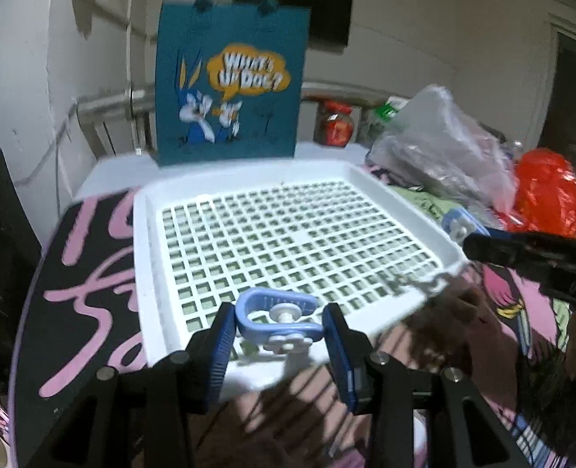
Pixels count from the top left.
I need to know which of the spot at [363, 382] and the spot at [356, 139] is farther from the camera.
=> the spot at [356, 139]
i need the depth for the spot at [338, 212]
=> 31.1 cm
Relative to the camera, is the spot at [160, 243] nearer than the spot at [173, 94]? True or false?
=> true
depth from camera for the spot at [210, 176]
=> 30.2 cm
